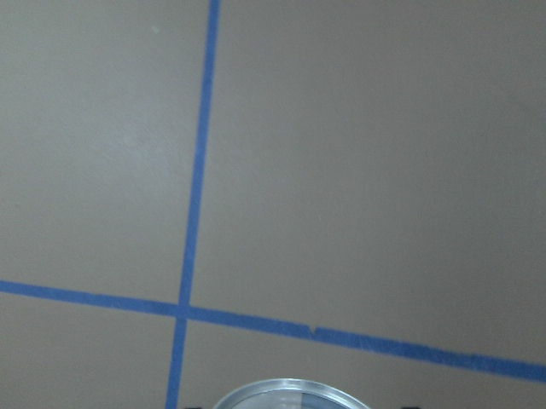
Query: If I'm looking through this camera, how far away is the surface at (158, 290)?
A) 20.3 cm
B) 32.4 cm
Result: B
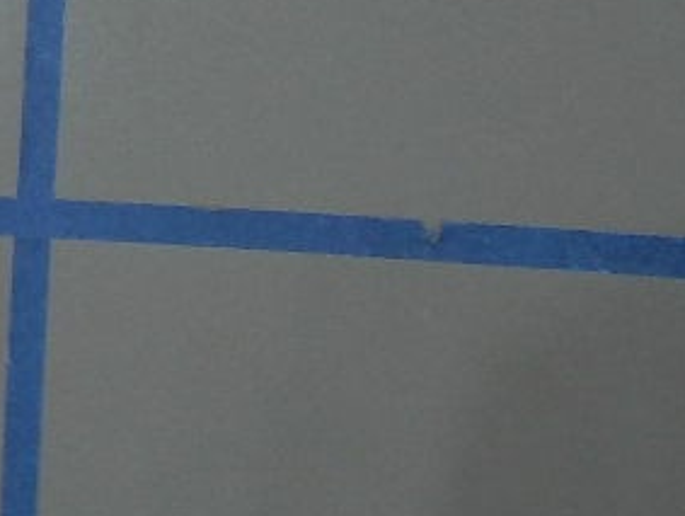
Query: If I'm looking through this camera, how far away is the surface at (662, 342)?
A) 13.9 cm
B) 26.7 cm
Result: B
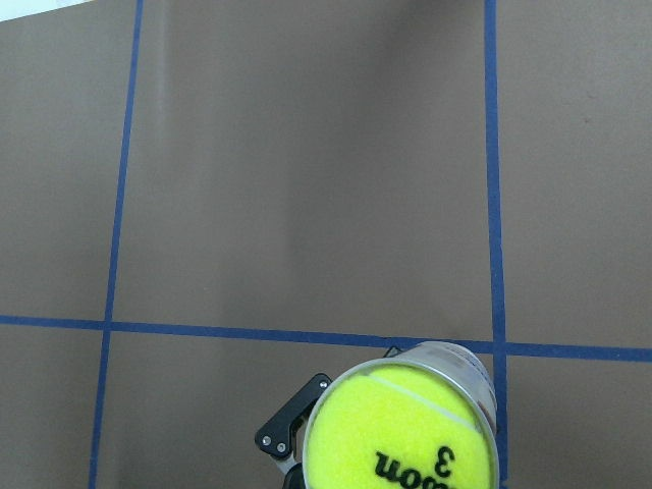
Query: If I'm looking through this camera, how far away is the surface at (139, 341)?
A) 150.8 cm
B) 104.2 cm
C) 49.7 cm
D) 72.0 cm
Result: C
